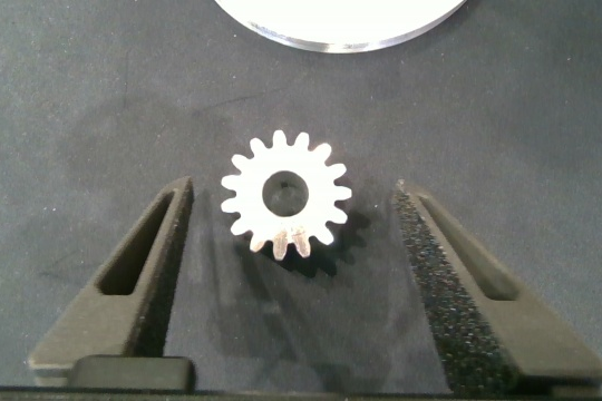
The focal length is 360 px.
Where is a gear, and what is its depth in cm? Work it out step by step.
Location: (291, 160)
Edges: (233, 197), (351, 192)
Size in pixels = √((351 − 233)² + (197 − 192)²) = 118 px
True size ≈ 3.8 cm
Depth = focal length × true size ÷ size in pixels = 360 × 3.8 ÷ 118 = 11.6 cm
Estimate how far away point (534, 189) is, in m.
0.14
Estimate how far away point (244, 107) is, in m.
0.15
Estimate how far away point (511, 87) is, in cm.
14.5
